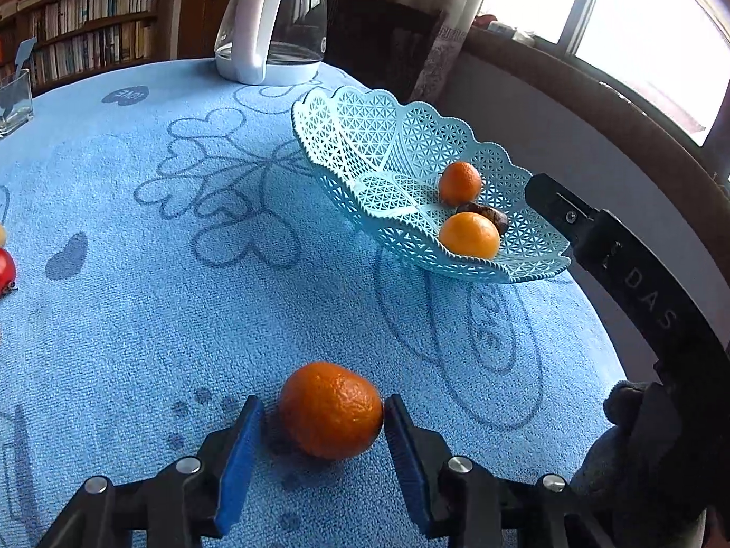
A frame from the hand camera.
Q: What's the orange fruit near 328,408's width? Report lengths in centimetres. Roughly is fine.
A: approx. 4 centimetres
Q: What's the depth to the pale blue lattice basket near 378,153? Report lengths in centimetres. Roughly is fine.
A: approx. 25 centimetres
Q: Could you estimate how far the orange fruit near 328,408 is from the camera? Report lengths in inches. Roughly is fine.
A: approx. 4 inches
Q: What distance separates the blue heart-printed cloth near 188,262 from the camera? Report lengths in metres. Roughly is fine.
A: approx. 0.16 metres
